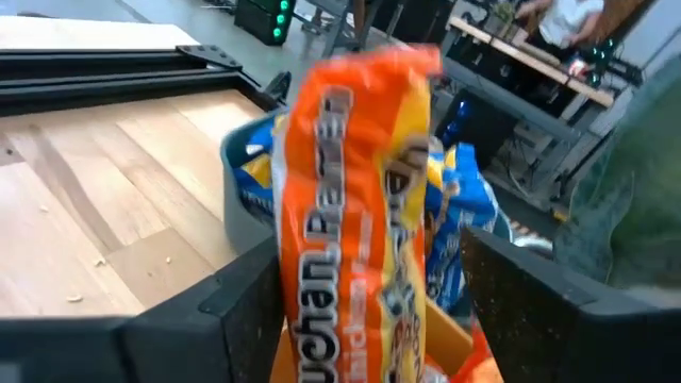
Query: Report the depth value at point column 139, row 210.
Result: 0.25 metres
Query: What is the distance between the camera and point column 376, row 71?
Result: 0.08 metres
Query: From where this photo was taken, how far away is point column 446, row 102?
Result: 2.94 metres
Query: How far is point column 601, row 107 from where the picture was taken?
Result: 2.24 metres
